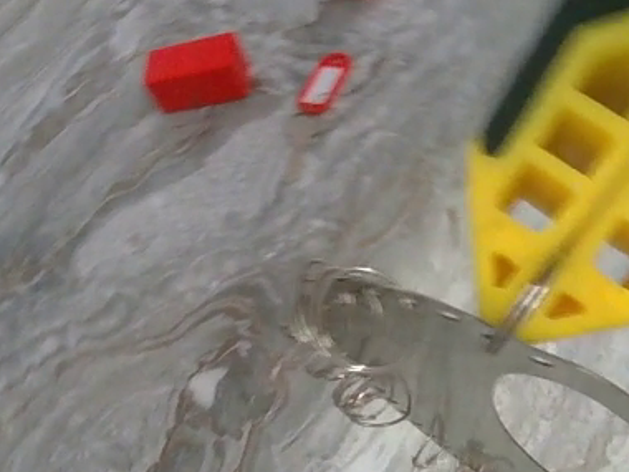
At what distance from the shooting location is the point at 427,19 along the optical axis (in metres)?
0.407

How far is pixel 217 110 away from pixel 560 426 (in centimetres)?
27.3

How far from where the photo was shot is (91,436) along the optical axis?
12.81 inches

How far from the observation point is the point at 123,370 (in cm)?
34.0

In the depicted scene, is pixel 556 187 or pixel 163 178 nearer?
pixel 556 187

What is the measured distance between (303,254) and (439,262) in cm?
7.1

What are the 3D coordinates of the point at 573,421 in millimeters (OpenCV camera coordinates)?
(108, 77, 269)

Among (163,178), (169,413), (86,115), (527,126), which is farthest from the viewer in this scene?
(86,115)

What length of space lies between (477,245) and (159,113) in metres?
0.345

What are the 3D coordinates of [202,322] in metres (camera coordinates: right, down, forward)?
(-0.060, 0.046, 0.342)

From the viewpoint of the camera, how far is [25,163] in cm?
44.6

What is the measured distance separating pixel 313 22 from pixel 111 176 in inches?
6.47

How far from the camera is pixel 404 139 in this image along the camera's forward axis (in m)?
0.366

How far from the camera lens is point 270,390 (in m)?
0.312

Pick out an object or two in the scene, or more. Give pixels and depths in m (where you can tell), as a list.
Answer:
- red key (323, 80): 0.403 m
- keyring (427, 346)

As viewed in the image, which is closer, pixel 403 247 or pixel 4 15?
pixel 403 247

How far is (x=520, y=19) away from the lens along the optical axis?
0.388 meters

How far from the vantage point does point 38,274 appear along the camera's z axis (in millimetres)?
391
